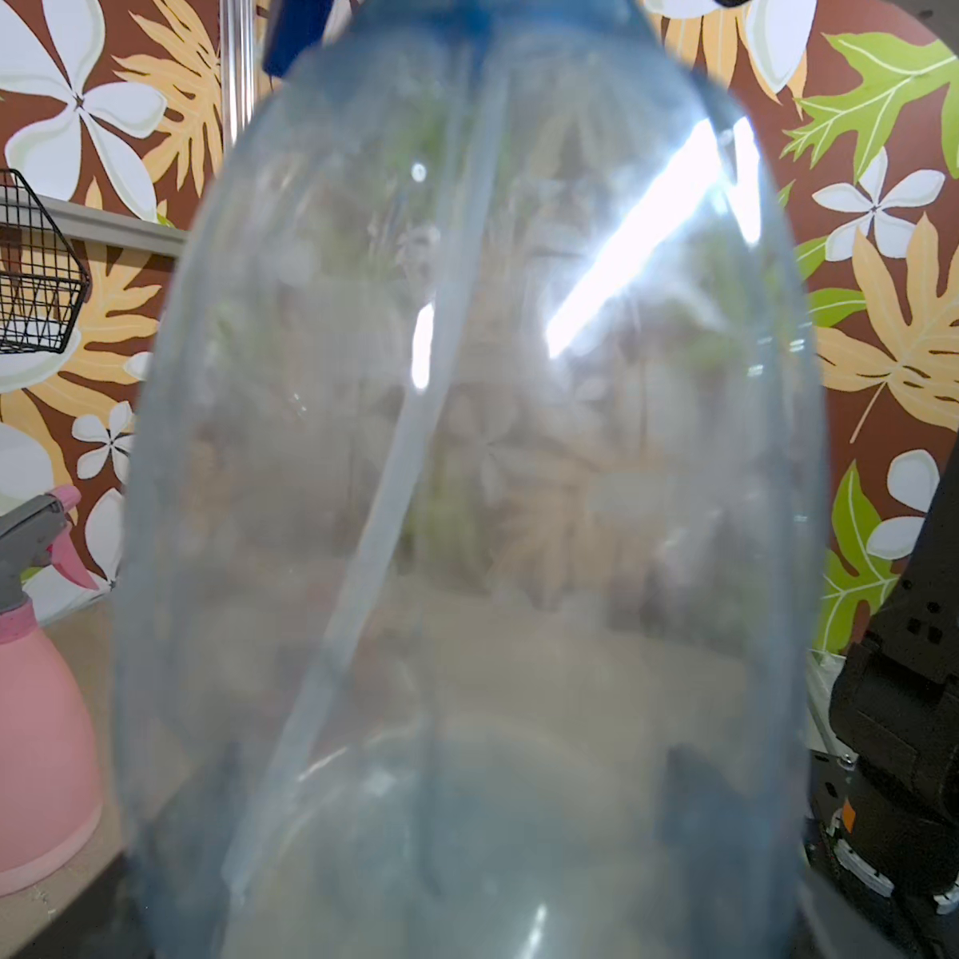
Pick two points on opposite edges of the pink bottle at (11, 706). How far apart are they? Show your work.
True size ≈ 20.0 cm
Opposite edges: (4, 515), (18, 888)
Apparent size = √((18 - 4)² + (888 - 515)²) = 373 px
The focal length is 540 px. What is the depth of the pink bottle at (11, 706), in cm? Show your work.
Distance from the camera = focal length · true size / apparent size = 540 · 20.0 / 373 = 29.0 cm
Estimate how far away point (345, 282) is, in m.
0.127
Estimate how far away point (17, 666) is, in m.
0.302
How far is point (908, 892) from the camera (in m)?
0.336
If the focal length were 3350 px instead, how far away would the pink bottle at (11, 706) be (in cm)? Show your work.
Distance from the camera = focal length · true size / apparent size = 3350 · 20.0 / 373 = 179.6 cm
